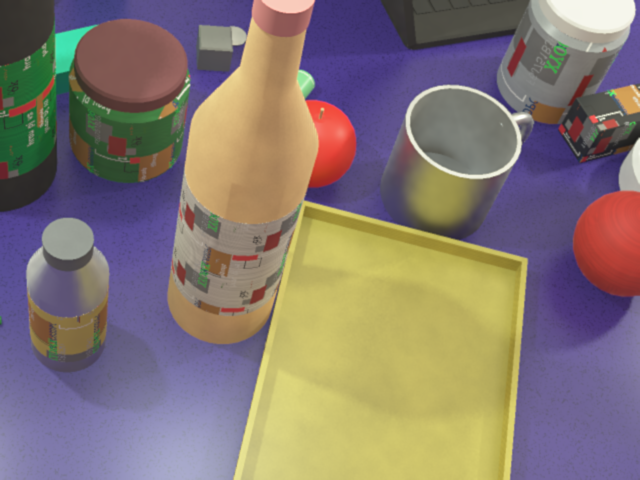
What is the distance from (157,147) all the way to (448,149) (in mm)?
243

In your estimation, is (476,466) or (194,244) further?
(476,466)

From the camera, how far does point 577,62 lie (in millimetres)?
884

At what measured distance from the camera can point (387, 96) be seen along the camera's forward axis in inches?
36.92

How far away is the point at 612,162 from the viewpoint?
0.943 meters

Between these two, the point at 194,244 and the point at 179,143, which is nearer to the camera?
the point at 194,244

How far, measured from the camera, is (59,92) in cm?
87.2

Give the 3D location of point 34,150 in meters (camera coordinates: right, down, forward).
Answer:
(-0.199, -0.062, 0.766)

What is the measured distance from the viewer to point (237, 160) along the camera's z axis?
2.021 feet

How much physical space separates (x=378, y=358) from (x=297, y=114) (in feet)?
0.791

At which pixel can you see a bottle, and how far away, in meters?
(68, 297), 0.668 meters

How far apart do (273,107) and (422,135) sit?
1.001 feet

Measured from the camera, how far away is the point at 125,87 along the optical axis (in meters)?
0.764

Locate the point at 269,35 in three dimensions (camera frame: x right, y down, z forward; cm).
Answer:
(-2.6, -10.4, 55.9)

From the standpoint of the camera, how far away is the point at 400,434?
2.490 feet

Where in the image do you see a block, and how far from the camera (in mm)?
(214, 48), 895 mm

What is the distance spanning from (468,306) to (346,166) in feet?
0.462

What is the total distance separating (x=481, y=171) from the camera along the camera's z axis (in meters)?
0.890

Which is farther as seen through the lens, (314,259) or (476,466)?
(314,259)
